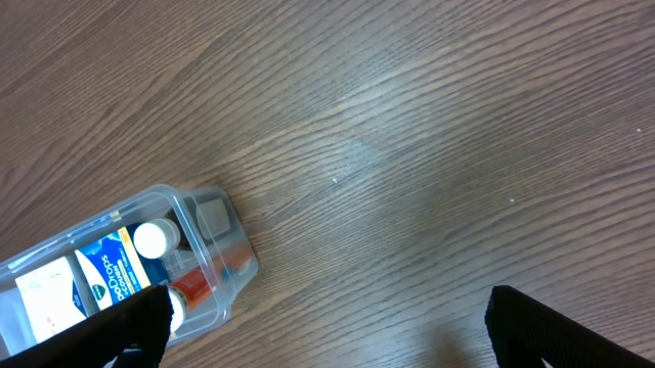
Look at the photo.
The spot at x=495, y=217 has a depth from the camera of 31.7 centimetres.
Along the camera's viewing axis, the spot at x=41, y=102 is 41.8 centimetres out.
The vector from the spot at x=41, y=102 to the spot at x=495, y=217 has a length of 55.1 centimetres.
